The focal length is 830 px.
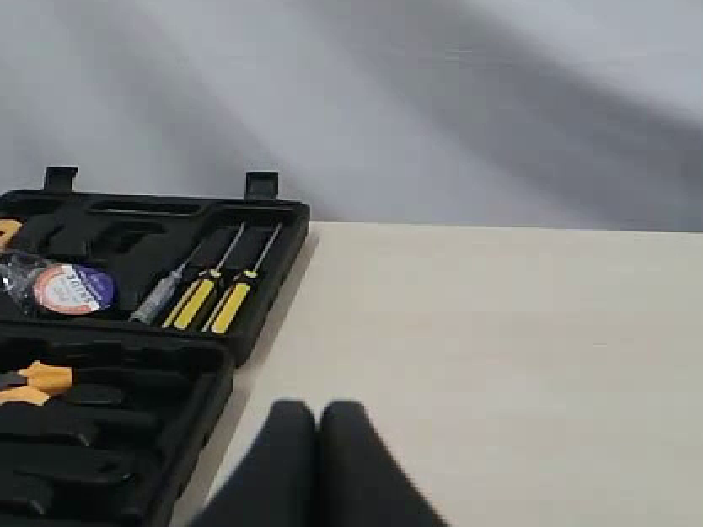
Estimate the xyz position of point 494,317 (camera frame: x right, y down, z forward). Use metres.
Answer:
(0.094, 0.036, 0.559)

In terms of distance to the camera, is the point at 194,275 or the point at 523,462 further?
the point at 194,275

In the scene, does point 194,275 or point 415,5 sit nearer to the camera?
point 194,275

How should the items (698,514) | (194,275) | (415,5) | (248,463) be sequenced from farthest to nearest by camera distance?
(415,5)
(194,275)
(698,514)
(248,463)

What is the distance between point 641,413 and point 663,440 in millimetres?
23

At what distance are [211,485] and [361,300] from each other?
0.664 ft

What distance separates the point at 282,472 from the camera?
0.304ft

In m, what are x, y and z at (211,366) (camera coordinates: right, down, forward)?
(-0.081, 0.060, 0.480)

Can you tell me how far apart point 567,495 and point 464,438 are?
0.198 ft

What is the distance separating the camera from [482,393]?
1.581 ft

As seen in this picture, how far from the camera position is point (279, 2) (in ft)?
2.975

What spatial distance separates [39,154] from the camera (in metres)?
1.014

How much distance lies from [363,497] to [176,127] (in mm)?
936

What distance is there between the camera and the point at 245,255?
2.007ft

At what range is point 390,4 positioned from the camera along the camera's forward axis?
88.4 centimetres

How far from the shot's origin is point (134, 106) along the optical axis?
3.204 feet

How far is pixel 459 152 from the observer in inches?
37.05

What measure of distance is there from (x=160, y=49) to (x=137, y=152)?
131 mm

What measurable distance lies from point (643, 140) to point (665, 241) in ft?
0.881

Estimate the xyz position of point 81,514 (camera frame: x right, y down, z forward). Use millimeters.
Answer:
(-123, 114, 374)

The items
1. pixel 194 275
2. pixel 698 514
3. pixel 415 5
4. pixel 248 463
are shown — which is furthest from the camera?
pixel 415 5

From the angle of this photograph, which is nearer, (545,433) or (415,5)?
(545,433)

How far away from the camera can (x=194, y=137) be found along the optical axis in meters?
0.984
